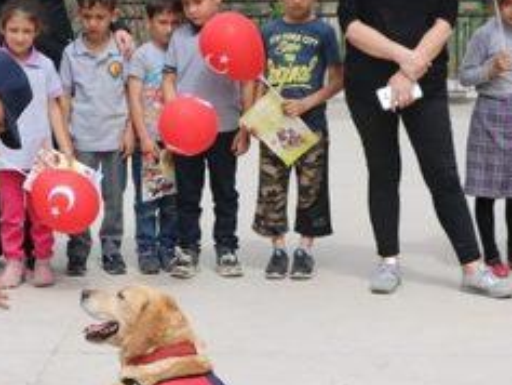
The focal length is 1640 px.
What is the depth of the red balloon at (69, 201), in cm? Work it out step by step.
Edges: (29, 201), (102, 201)
Actual size ~ 31.9 cm
Size in pixels = 102 - 29 = 73 px
Distance = focal length * actual size / size in pixels = 1640 * 31.9 / 73 = 716.7 cm
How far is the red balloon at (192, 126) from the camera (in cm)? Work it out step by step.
Edges: (187, 95), (187, 156)
Actual size ~ 28.2 cm
Size in pixels = 156 - 95 = 61 px
Distance = focal length * actual size / size in pixels = 1640 * 28.2 / 61 = 758.2 cm
